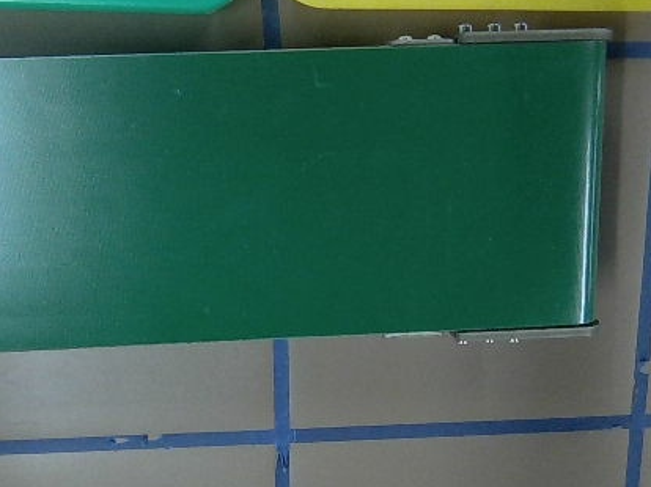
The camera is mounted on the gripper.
* **Euclidean distance the spot at (614, 377) to the spot at (525, 454) (inches):** 3.0
* **the spot at (466, 219) distance from the spot at (286, 335) (inches):** 4.5
* **range to the spot at (525, 454) (inches):** 19.3
* **the spot at (466, 219)-to-spot at (614, 377) depth gap (inches):** 3.7
* **viewer distance to the spot at (566, 175) (inches):** 15.4
